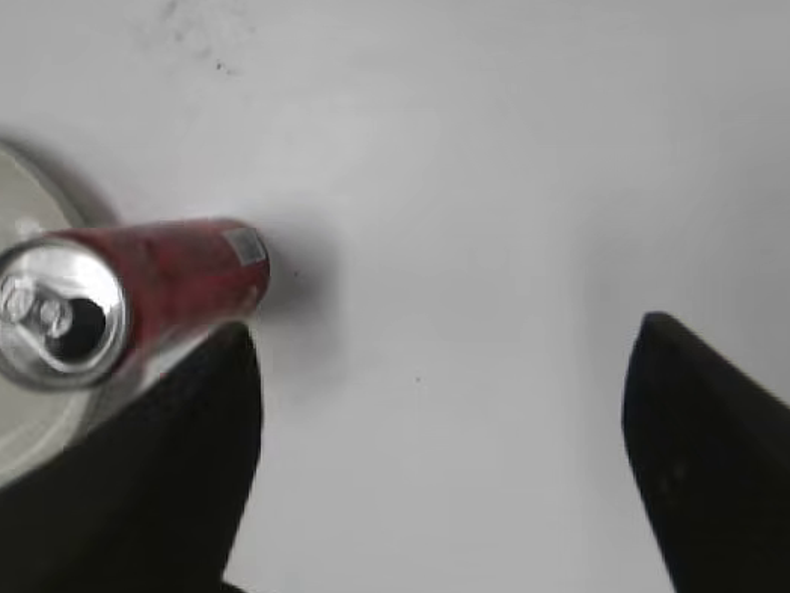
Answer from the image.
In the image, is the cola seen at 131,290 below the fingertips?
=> No
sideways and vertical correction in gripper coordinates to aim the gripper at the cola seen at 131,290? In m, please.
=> Left by 0.10 m / down by 0.05 m
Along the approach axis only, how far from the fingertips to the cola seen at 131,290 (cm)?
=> Approx. 12 cm
